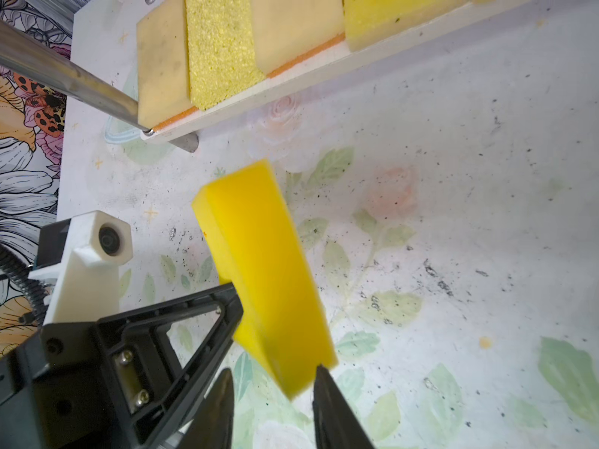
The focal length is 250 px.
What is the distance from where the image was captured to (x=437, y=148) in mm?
228

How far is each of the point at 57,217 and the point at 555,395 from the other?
29.04 inches

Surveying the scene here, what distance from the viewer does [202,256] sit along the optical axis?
31.3cm

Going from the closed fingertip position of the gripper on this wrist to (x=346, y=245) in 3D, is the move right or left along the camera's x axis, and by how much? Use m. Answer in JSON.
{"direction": "right", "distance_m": 0.053}

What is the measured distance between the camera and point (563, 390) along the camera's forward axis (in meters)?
0.186

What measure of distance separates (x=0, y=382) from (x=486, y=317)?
28.6 centimetres

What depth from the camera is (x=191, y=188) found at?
1.089 ft

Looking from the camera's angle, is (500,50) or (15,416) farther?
(500,50)

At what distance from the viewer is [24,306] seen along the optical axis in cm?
45.3

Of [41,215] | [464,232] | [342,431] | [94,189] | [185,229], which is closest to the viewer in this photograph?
[342,431]

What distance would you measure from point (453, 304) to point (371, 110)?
174 mm

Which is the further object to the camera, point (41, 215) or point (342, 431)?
point (41, 215)

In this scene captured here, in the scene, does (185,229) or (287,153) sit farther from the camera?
(185,229)

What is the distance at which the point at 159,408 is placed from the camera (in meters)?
0.109

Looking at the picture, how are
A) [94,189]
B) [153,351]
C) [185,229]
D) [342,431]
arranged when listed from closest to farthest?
[342,431] < [153,351] < [185,229] < [94,189]

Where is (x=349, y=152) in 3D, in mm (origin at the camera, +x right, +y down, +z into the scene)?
(47, -65, 256)

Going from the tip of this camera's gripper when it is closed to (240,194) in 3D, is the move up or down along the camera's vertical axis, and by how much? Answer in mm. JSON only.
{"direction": "up", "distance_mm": 66}

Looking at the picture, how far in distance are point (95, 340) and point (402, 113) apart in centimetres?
27.4

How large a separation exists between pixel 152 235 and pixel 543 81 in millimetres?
437

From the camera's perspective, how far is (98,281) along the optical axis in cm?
14.8

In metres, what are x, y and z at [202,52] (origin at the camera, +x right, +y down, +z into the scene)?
(-0.092, -0.150, 0.233)

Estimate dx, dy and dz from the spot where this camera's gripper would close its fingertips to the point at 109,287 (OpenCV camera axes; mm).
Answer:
(-118, -15, 62)

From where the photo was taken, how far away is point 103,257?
0.476ft

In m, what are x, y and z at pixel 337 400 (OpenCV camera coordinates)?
(0.011, 0.049, 0.075)

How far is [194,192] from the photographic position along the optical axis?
329 mm

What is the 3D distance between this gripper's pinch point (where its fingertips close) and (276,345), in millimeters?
15

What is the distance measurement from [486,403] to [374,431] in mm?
89
